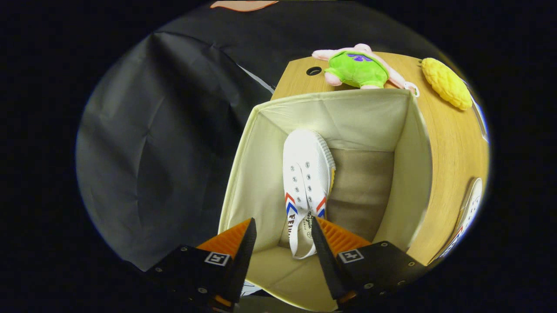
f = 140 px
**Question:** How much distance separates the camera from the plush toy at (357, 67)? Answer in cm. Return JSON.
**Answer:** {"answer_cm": 20.4}

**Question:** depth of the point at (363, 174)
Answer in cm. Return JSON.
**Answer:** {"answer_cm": 24.8}

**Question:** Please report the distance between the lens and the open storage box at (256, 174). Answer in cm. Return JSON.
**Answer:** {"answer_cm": 21.3}

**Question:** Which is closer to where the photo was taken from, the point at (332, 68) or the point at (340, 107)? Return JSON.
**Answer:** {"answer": "point at (340, 107)"}

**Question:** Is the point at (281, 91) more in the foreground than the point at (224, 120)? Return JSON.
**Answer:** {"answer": true}

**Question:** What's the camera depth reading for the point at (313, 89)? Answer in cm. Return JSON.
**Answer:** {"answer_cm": 38.3}

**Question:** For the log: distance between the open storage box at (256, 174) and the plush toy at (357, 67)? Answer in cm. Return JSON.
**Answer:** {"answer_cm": 31.8}

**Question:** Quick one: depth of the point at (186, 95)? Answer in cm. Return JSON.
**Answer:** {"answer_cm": 50.6}

